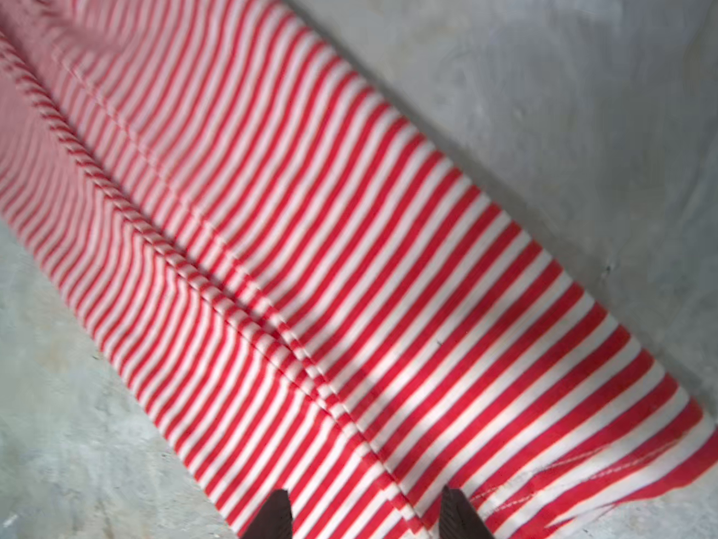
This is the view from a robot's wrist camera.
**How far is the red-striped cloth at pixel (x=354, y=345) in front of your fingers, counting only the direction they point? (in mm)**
76 mm

